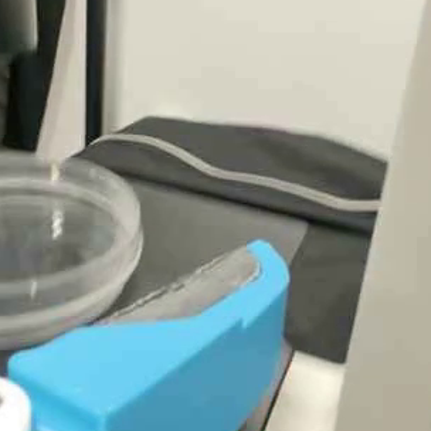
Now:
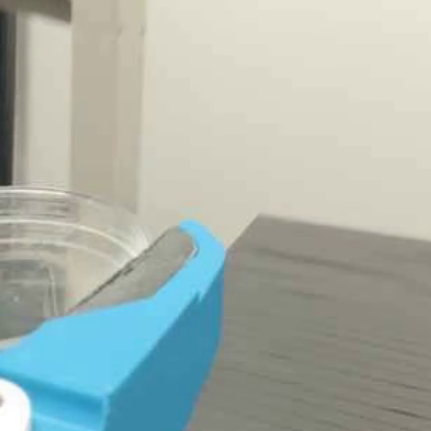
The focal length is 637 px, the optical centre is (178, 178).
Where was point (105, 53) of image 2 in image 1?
out of view
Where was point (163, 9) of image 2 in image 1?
out of view
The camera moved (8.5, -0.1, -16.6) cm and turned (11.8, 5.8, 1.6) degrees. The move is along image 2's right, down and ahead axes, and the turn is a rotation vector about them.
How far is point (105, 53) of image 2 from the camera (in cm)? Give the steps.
Match in image 1: out of view, so can't triangulate
Depth ≈ 28.5 cm
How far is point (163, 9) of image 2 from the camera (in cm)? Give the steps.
Match in image 1: out of view, so can't triangulate
Depth ≈ 96.3 cm
